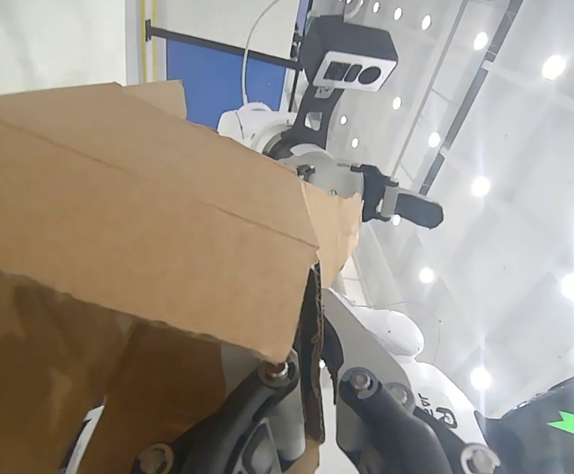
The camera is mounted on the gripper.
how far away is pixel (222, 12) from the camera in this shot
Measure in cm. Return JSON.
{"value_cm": 273}
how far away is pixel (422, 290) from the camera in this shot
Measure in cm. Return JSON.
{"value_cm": 559}
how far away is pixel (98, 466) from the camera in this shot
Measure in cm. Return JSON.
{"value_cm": 9}
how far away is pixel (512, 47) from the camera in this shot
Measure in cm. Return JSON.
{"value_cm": 484}
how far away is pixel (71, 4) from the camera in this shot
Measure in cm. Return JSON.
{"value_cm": 39}
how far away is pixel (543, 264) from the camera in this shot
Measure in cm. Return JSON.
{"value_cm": 410}
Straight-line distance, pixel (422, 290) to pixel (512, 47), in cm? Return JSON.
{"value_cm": 384}
